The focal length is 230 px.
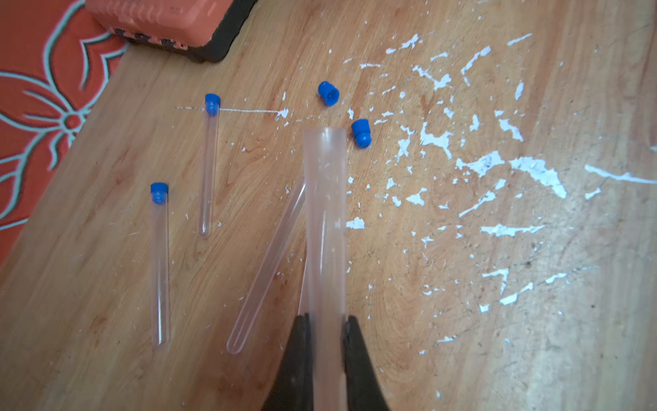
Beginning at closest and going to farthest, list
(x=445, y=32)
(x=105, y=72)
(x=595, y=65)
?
(x=595, y=65) < (x=445, y=32) < (x=105, y=72)

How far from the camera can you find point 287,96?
254 mm

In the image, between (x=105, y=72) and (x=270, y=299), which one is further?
(x=105, y=72)

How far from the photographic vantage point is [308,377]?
0.246ft

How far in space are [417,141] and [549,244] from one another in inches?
4.37

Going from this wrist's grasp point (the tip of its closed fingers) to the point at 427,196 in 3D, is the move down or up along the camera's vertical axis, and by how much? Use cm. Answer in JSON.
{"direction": "up", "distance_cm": 5.2}

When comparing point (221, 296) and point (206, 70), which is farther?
point (206, 70)

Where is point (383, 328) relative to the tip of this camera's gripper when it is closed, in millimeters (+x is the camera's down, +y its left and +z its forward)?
(38, -37, 72)

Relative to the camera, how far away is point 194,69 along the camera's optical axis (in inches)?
12.57

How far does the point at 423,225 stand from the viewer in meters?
0.178

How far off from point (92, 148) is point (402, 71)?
0.446 m

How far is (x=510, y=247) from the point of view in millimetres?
157

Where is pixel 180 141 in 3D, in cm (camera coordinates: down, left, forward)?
(-6.7, 19.0, 28.8)

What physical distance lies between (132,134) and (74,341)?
243 mm

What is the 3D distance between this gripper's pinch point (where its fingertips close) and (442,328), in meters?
0.102

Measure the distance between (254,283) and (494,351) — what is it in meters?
0.185

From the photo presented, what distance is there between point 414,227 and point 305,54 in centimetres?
21.6

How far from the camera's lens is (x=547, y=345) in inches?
5.47

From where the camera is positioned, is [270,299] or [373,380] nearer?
[373,380]

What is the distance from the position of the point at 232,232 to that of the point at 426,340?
189 millimetres

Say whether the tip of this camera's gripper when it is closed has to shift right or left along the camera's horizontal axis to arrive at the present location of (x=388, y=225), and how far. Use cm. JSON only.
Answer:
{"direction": "right", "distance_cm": 4.5}

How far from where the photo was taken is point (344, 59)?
0.244 metres

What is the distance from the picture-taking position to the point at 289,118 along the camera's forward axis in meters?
0.245

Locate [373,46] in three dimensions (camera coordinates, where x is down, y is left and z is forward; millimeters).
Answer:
(-146, -42, 237)

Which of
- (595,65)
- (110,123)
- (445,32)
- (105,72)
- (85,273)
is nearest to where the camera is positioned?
(595,65)

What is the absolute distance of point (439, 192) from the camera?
0.180 meters

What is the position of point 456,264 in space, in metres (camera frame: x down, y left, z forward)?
(0.044, -0.088, 0.164)
